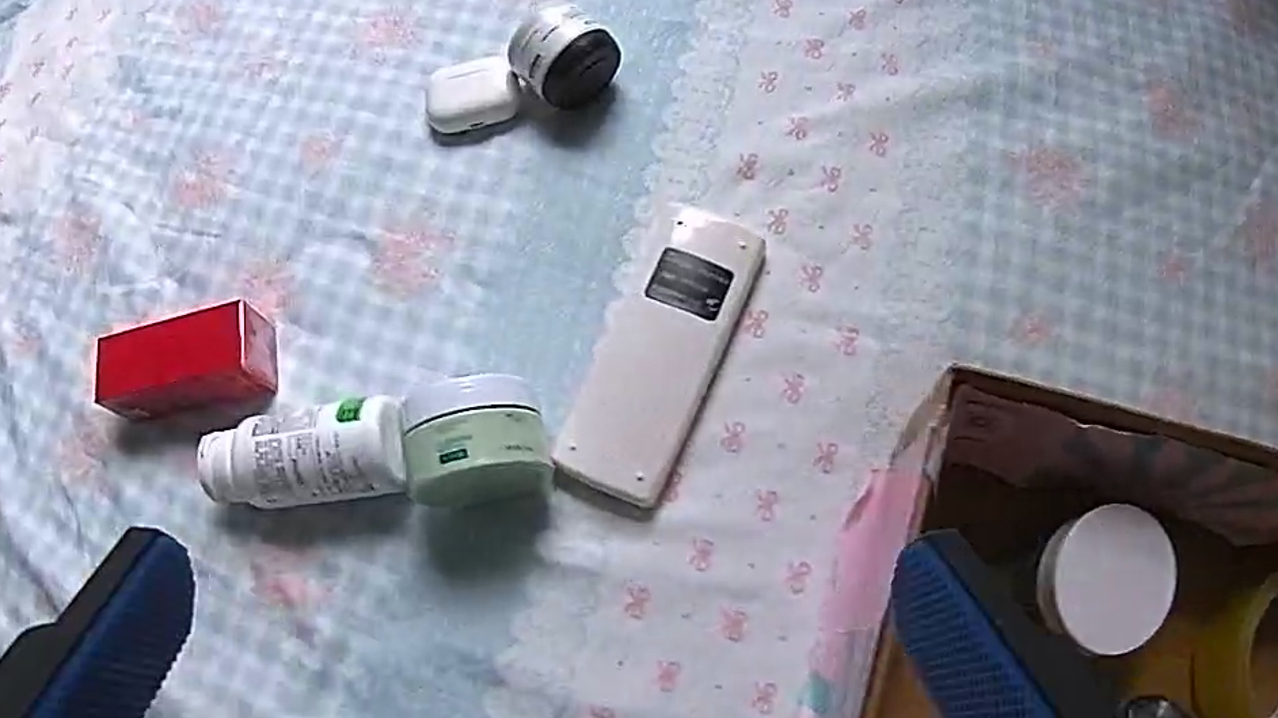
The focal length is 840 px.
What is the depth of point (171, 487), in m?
0.44
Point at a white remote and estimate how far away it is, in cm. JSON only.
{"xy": [666, 333], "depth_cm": 41.4}
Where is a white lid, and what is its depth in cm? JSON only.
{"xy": [433, 401], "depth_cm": 37.2}
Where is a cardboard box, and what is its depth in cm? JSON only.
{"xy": [997, 462], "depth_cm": 34.7}
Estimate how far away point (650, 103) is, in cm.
48.4
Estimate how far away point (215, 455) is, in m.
0.41
